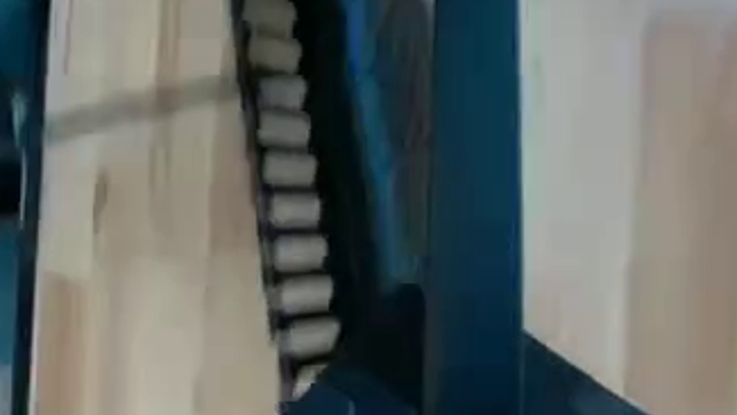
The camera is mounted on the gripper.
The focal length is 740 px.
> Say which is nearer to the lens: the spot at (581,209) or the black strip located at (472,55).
the black strip located at (472,55)
